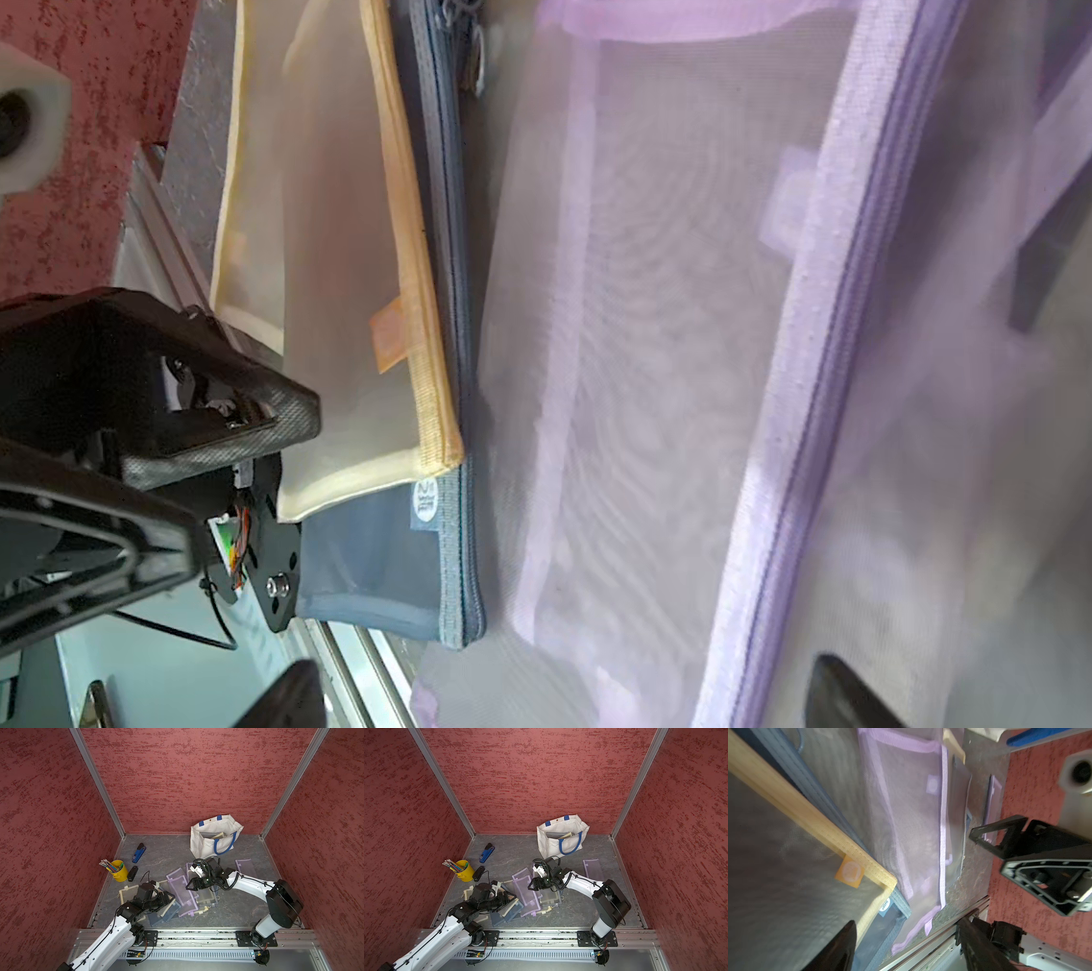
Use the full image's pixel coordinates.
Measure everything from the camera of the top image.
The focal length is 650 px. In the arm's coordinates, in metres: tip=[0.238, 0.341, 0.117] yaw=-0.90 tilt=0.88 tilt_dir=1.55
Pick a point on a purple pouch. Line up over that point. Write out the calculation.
Purple pouch: pixel (661, 330)
Where the gripper would land: (737, 606)
Offset right in the picture ≈ -0.025 m
Offset up in the picture ≈ 0.056 m
Picture right, in the arm's axes = (cos(yaw), sin(yaw)) = (cos(-0.90), sin(-0.90)) = (0.622, -0.783)
Picture up, in the arm's axes = (-sin(yaw), cos(yaw)) = (0.783, 0.622)
Move = offset right × picture right + offset up × picture up = -0.025 × (0.622, -0.783) + 0.056 × (0.783, 0.622) = (0.028, 0.054) m
New position = tip + move = (0.238, 0.341) + (0.028, 0.054) = (0.266, 0.395) m
Distance to move = √(0.028² + 0.054²) = 0.061 m
Lined up already (within 0.02 m)? 0.061 ≥ 0.02, so no
